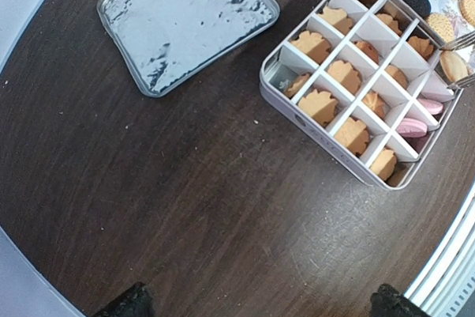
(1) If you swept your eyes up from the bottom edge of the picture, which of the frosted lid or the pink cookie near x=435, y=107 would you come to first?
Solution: the pink cookie
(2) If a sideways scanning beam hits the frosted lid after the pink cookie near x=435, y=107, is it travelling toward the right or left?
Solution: left
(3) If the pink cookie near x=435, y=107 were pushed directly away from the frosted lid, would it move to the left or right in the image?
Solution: right
